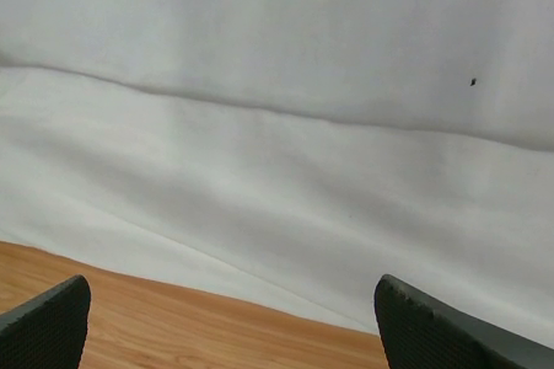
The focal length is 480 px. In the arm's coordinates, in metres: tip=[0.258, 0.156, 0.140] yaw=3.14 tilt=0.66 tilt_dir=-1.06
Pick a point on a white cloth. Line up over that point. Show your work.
White cloth: pixel (286, 212)
Where the gripper would land: (316, 196)
Gap right in the image: about -0.017 m
Gap up in the image: about -0.010 m
Image right, in the arm's axes = (cos(yaw), sin(yaw)) = (cos(3.14), sin(3.14)) = (-1.000, 0.002)
Image up, in the arm's axes = (-sin(yaw), cos(yaw)) = (-0.002, -1.000)
Move = gap right * image right + gap up * image up = -0.017 * (-1.000, 0.002) + (-0.010) * (-0.002, -1.000) = (0.017, 0.010) m
New position = tip + move = (0.258, 0.156) + (0.017, 0.010) = (0.275, 0.166) m
Distance to move = sqrt(0.017^2 + 0.010^2) = 0.01972 m
Lined up already (within 0.02 m)? 0.01972 < 0.02, so yes
